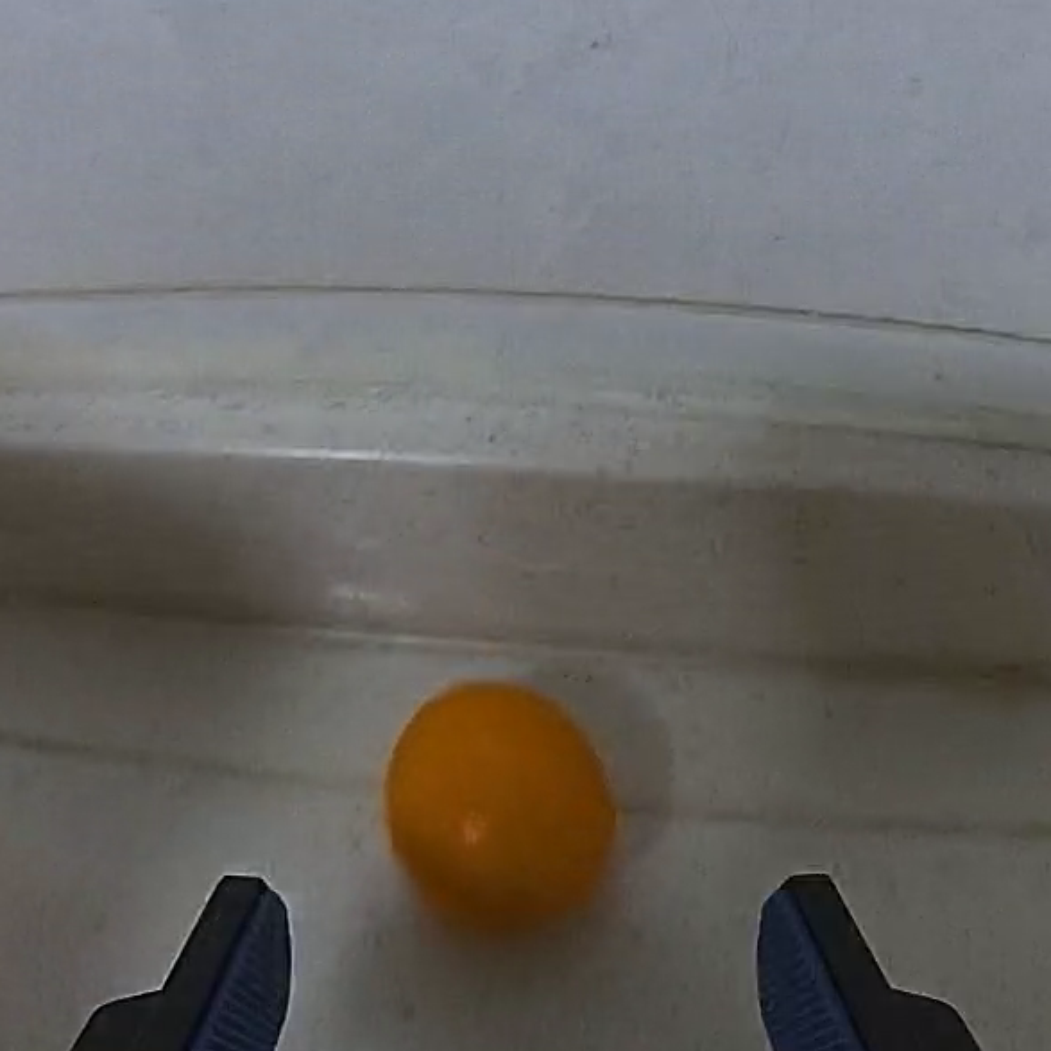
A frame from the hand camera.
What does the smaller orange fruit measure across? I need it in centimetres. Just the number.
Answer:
3.2
